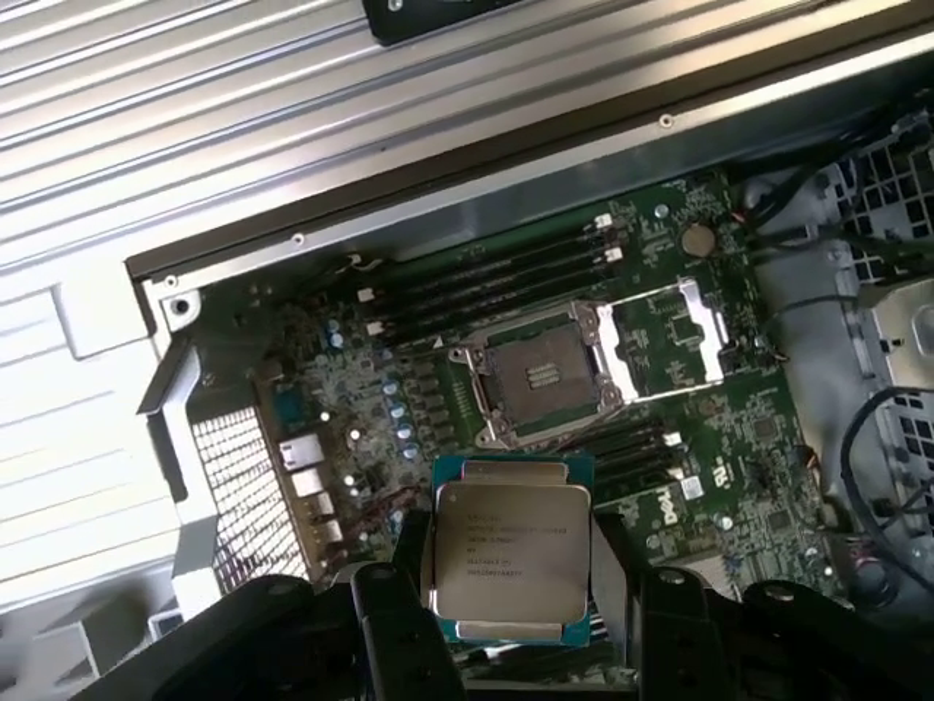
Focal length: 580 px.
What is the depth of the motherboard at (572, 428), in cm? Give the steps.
Physical size ≈ 29.1 cm
Opposite edges: (327, 487), (783, 379)
Size in the image = sqrt((783 - 327)^2 + (487 - 379)^2) = 469 px
Distance = focal length * physical size / size in the image = 580 * 29.1 / 469 = 36.0 cm
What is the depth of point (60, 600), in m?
0.392
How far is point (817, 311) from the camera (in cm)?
36.9
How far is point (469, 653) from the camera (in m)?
0.364
